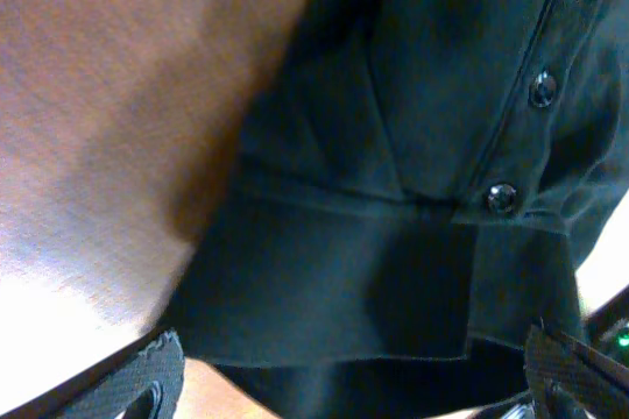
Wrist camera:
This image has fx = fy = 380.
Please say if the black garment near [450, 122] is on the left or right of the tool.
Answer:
Hmm, right.
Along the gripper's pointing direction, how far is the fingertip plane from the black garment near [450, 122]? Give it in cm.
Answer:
Approx. 5.5 cm.
